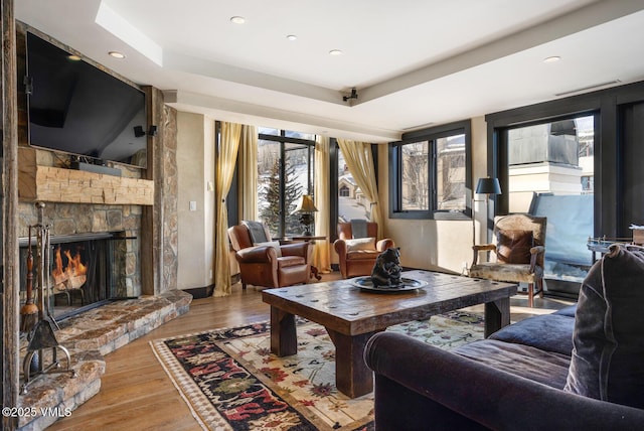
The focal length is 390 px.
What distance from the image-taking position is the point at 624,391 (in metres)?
0.86

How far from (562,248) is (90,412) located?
510cm

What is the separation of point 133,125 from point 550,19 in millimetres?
3817

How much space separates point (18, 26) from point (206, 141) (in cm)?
239

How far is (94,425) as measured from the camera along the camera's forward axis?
1.90 meters

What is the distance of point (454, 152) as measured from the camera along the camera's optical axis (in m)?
5.92

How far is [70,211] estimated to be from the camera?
3.13 m

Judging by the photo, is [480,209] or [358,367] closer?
[358,367]

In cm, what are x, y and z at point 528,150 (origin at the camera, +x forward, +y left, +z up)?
(510, -273, 86)

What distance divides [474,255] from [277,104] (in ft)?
10.0

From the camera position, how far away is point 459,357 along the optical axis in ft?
3.60

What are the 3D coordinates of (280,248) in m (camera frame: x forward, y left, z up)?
(5.35, 0.58, -0.45)

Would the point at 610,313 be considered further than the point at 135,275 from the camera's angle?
No

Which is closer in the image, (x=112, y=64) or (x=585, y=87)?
(x=112, y=64)

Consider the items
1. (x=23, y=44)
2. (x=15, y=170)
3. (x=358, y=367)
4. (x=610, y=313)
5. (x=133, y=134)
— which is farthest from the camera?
(x=133, y=134)

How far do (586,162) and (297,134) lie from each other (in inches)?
162

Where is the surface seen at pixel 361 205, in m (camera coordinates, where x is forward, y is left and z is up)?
(7.02, -0.72, 0.17)

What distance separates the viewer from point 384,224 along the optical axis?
22.6ft

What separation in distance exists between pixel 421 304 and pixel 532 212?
11.5 ft

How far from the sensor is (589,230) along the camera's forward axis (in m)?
4.54

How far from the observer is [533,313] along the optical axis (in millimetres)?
3896

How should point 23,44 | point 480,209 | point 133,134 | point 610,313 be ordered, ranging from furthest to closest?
point 480,209
point 133,134
point 23,44
point 610,313

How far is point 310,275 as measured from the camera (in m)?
5.59
